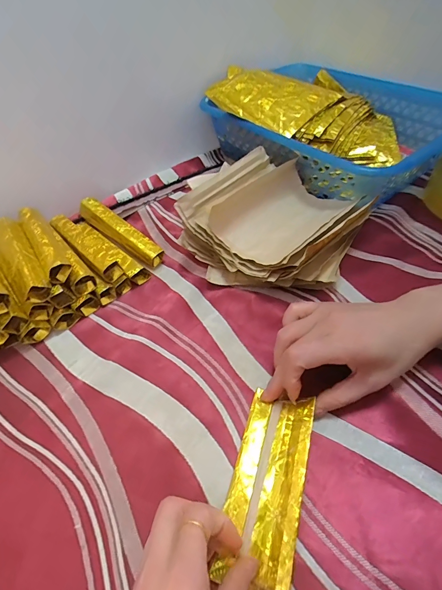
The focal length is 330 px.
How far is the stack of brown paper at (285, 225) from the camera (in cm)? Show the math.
Edge pixels: (175, 207), (372, 207)
Actual size ≈ 22.3 cm
Apparent size = 372 - 175 = 197 px
Distance = focal length · actual size / apparent size = 330 · 22.3 / 197 = 37.4 cm
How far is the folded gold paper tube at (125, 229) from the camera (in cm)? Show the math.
Edge pixels: (80, 203), (161, 262)
Actual size ≈ 12.6 cm
Apparent size = √((161 - 80)² + (262 - 203)²) = 100 px
Distance = focal length · actual size / apparent size = 330 · 12.6 / 100 = 41.6 cm
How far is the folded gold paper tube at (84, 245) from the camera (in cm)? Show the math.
Edge pixels: (60, 215), (120, 282)
Actual size ≈ 10.6 cm
Apparent size = √((120 - 60)² + (282 - 215)²) = 90 px
Distance = focal length · actual size / apparent size = 330 · 10.6 / 90 = 38.9 cm
